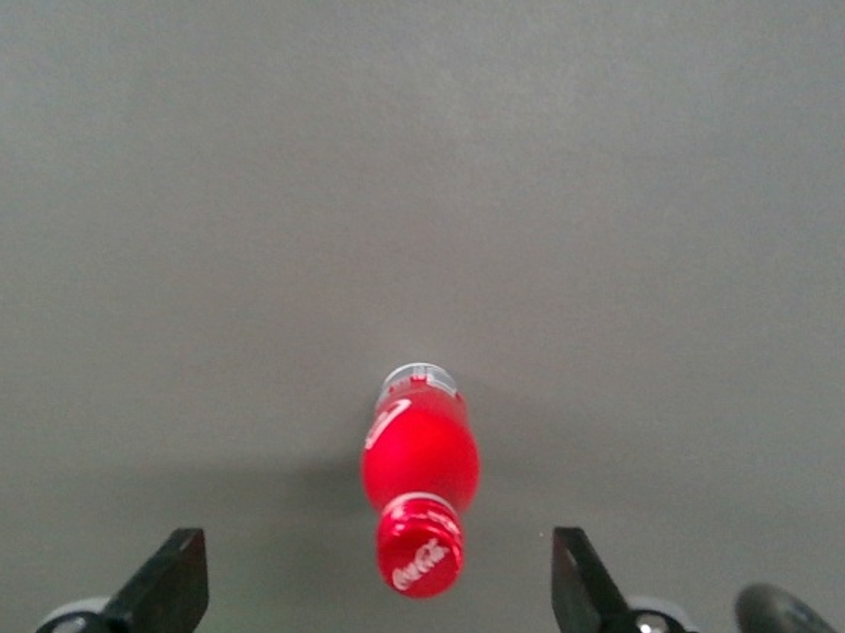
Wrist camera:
The forward distance from the fingertips along the approach axis to the bottle is 5.8 centimetres.
For the fingers to line up with the bottle, the hand should shift 1.4 centimetres to the right.
